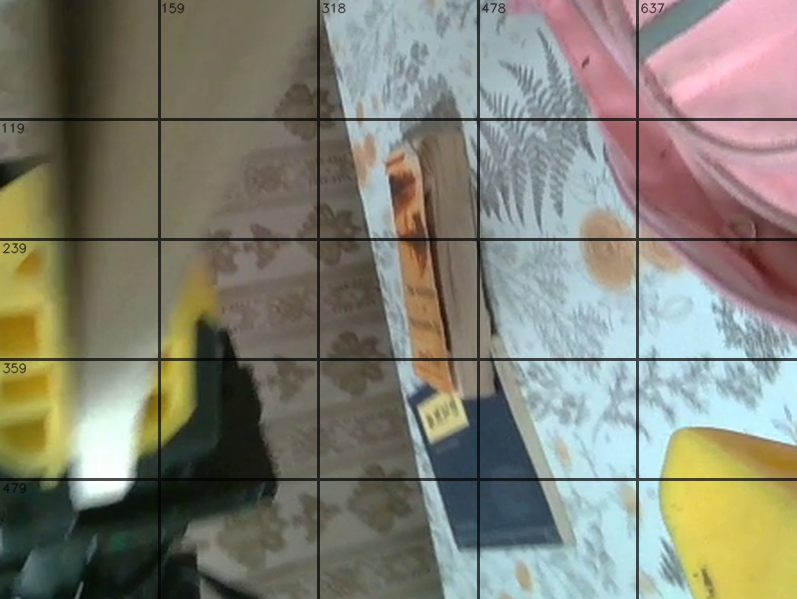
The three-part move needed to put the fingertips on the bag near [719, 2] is 109mm to the right, 40mm up and 125mm forward.
